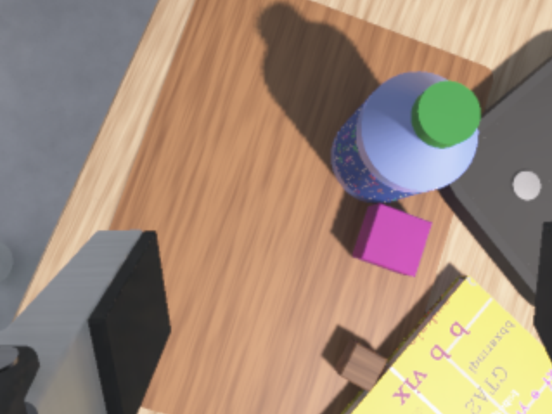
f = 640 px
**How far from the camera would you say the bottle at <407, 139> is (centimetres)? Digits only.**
30.9

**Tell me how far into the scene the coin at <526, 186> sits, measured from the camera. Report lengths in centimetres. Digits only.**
44.2

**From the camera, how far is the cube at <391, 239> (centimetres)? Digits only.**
40.1

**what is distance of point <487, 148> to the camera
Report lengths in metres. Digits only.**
0.444

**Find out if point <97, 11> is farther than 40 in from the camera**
yes

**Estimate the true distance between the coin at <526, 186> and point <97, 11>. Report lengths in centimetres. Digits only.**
114.6

